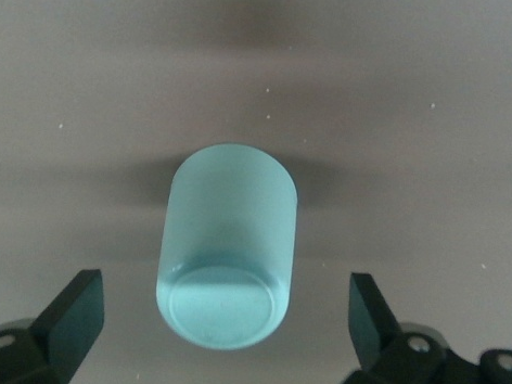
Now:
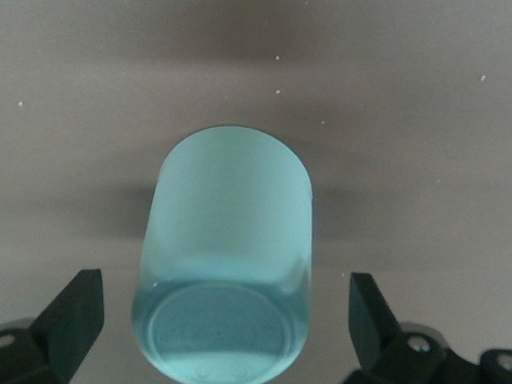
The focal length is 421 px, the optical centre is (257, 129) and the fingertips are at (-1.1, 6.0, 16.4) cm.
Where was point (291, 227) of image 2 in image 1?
[279, 227]
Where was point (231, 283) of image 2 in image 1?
[231, 268]
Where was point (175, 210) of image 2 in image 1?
[186, 213]
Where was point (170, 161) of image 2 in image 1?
[182, 169]
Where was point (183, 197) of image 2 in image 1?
[193, 202]
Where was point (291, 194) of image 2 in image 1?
[280, 202]
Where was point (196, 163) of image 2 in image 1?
[203, 173]
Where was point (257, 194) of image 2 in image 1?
[253, 202]
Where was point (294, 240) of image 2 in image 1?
[281, 237]
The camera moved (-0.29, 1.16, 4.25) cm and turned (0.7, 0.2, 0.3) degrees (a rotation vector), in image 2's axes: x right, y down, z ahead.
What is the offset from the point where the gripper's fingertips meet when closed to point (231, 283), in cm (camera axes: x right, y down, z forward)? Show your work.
Match in image 1: (231, 268)
Lens distortion: small
Corrected for the turn = (231, 268) rotated by (-0.7, -0.2, -0.3) degrees = (230, 274)
Disparity in y = 274 - 283 = -9 px, too small to triangulate
Depth ≈ 12.0 cm
Right of the camera = (x - centre x) * depth / focal length = (231 - 257) * 12.0 / 421 = -0.7 cm
Down from the camera = (y - centre y) * depth / focal length = (283 - 129) * 12.0 / 421 = 4.4 cm
Offset = (right, down, depth) - fingertips = (-0.7, 4.4, 12.0) - (-1.1, 6.0, 16.4) = (0.4, -1.6, -4.4) cm
Between the fingers? no
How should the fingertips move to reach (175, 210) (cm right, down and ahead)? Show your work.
Match in image 1: (186, 213)
Lens distortion: small, but there's too little parallax to triangulate reliably
Depth ≈ 15.1 cm
Right of the camera = (x - centre x) * depth / focal length = (175 - 257) * 15.1 / 421 = -2.9 cm
Down from the camera = (y - centre y) * depth / focal length = (210 - 129) * 15.1 / 421 = 2.9 cm
Offset = (right, down, depth) - fingertips = (-2.9, 2.9, 15.1) - (-1.1, 6.0, 16.4) = (-1.8, -3.1, -1.3) cm
Between the fingers? no
